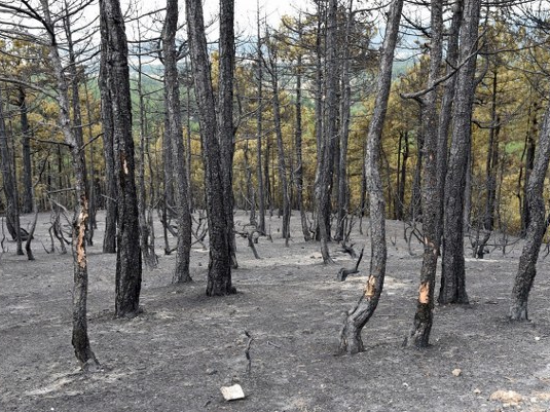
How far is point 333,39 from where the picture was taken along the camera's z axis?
15645mm

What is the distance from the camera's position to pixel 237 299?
8598 mm

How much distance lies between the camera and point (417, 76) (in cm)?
2162

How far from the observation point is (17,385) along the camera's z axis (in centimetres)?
509

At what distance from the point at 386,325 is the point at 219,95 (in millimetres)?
5645

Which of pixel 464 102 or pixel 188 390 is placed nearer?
pixel 188 390

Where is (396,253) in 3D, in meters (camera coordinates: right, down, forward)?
(4.30, 1.67, 15.99)

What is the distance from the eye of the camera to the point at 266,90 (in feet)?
79.9

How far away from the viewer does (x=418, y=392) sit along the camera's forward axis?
4.50 meters

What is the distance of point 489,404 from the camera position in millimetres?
4168

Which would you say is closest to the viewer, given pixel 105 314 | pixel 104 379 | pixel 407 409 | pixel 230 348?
pixel 407 409

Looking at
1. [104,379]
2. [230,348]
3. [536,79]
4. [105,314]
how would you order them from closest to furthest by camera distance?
[104,379]
[230,348]
[105,314]
[536,79]

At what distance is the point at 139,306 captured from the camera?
789cm

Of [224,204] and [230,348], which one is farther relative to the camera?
[224,204]

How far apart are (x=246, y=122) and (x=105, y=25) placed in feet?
66.5

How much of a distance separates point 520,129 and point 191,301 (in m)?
21.0

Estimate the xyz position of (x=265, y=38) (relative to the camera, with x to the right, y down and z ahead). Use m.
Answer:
(-0.39, -7.02, 18.94)

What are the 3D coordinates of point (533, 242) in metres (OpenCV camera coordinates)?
(3.61, 0.52, 6.30)

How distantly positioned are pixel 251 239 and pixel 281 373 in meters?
8.91

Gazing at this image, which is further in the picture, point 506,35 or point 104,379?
point 506,35

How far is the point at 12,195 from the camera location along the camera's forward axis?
1612cm

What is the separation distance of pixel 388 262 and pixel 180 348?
825cm

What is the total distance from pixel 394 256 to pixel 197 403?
37.4 feet
